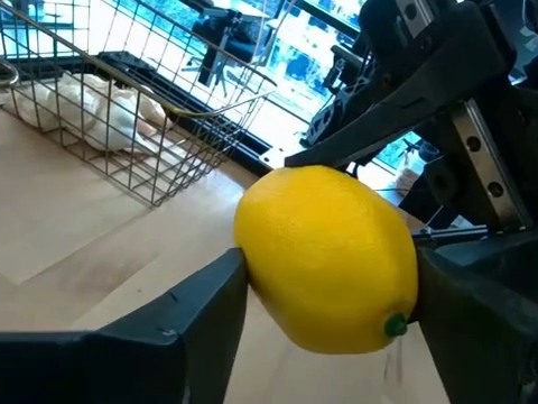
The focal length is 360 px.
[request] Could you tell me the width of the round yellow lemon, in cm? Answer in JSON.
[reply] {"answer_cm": 4.6}
